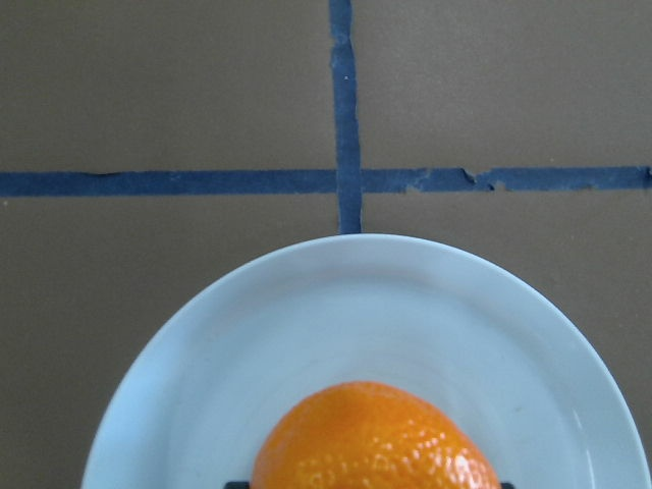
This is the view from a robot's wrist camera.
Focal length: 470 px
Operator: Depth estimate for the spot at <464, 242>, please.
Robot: 18.6 centimeters
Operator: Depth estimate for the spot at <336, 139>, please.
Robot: 19.0 centimeters
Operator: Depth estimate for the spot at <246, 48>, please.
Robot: 19.3 centimeters
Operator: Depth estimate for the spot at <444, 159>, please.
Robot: 19.1 centimeters
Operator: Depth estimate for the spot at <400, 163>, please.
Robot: 18.9 centimeters
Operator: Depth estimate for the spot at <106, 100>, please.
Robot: 18.6 centimeters
